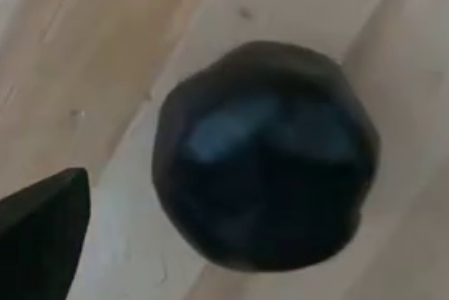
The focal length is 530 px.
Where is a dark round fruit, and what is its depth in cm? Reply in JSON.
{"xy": [265, 155], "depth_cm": 11.4}
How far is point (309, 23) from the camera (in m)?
0.15
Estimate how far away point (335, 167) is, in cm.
11.8
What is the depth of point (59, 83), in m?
0.15
